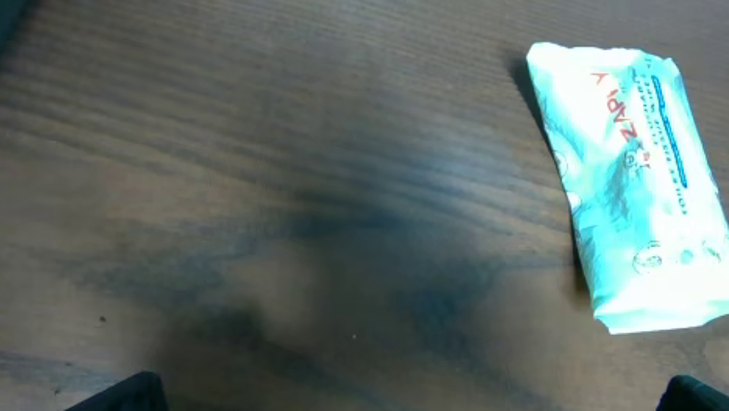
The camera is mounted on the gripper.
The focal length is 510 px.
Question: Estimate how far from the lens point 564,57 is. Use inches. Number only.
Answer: 7.8

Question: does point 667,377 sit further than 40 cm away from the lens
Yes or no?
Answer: No.

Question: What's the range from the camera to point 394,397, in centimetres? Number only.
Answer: 17.4

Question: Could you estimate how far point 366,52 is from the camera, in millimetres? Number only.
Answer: 222

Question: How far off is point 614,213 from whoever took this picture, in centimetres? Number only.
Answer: 18.2

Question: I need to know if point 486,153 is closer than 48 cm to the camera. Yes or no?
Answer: Yes.

